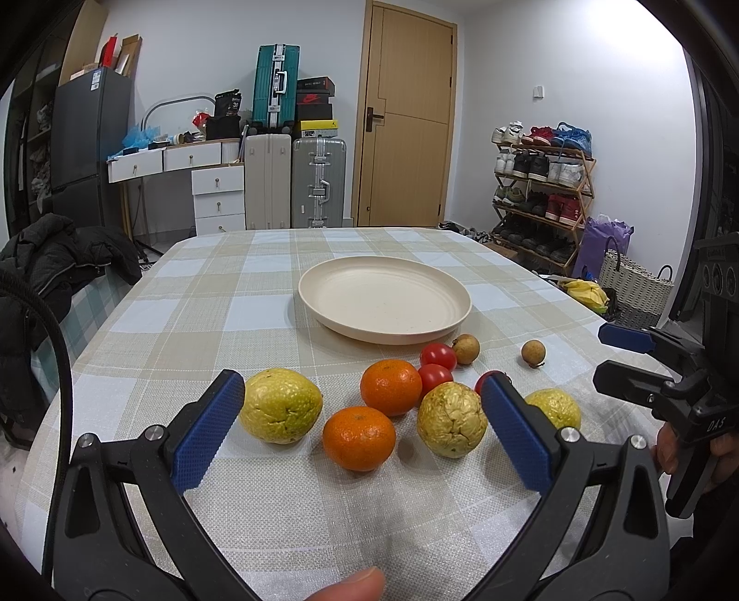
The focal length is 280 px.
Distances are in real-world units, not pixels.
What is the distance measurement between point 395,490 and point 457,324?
0.21m

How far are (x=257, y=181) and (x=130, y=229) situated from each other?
163.6 cm

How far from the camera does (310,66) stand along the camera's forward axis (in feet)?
8.19

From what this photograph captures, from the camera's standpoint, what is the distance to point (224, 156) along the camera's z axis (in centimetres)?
195.8

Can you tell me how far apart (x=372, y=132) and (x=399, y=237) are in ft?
9.63

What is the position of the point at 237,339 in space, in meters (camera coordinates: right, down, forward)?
(-0.150, 0.059, 0.314)

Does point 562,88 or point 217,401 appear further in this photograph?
point 562,88

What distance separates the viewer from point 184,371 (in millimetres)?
250

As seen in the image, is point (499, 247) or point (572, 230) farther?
point (499, 247)

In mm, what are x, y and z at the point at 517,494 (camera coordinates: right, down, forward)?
(119, 157, 152)

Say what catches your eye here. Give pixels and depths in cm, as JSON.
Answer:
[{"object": "plate", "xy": [454, 305], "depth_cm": 39.5}]

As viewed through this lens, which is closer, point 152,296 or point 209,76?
point 152,296

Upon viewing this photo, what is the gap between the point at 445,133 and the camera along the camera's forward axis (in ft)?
10.75

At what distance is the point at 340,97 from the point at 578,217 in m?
2.80

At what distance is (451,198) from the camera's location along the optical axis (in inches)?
145.07

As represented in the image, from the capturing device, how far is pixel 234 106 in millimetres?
1849

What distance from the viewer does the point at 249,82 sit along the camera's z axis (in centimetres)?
218.0

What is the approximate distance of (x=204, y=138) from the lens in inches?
79.64
